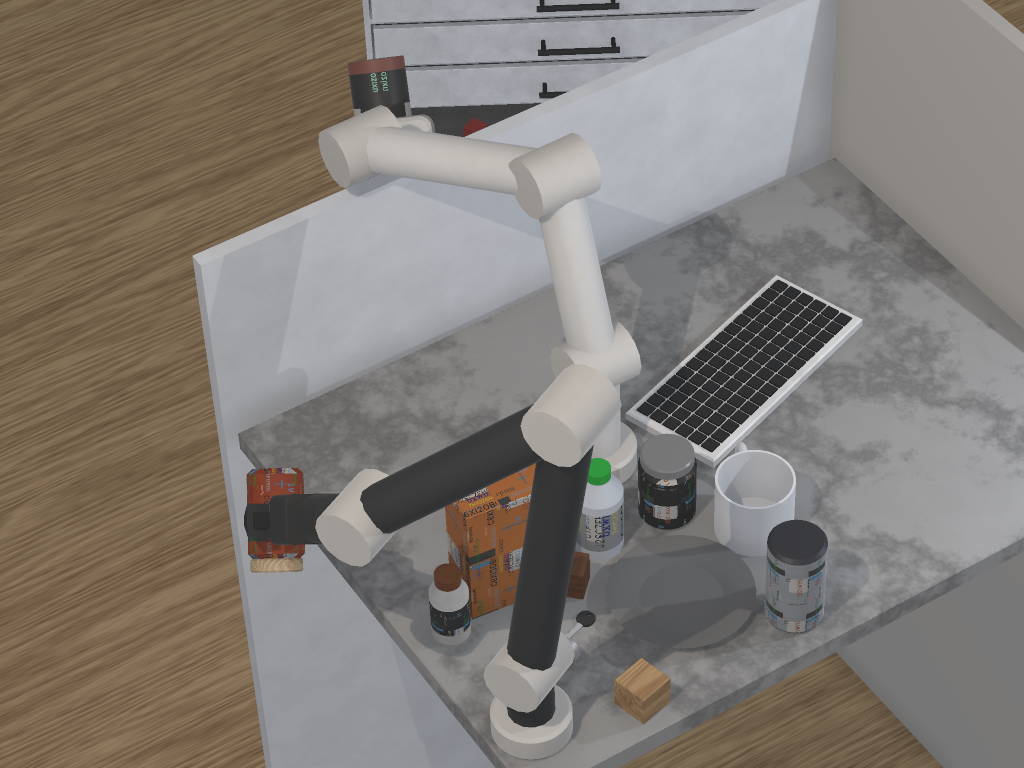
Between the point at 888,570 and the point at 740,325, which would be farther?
the point at 740,325

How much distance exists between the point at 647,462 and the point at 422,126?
1.654 ft

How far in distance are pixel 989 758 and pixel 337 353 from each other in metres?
1.195

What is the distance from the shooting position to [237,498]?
12.367 ft

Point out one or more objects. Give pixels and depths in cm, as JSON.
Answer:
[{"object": "key", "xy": [582, 622], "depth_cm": 344.1}, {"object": "keyboard", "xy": [745, 369], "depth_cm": 369.5}]

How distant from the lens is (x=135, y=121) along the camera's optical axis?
5.506 metres

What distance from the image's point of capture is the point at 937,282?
12.507 feet

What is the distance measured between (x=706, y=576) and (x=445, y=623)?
0.306m

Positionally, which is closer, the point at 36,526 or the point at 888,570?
the point at 888,570

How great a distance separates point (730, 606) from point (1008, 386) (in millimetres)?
488

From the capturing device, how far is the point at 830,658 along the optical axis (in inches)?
180.72

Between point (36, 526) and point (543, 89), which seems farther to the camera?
point (543, 89)

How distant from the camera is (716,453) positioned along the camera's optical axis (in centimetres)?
360.1

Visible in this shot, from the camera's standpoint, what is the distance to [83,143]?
546.9cm

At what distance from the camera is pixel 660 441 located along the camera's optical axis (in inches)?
137.79

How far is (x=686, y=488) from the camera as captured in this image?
3.493 m

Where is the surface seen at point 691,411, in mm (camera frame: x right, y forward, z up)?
(212, 3649, -32)

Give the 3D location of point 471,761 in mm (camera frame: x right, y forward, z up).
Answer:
(-58, 4400, -537)
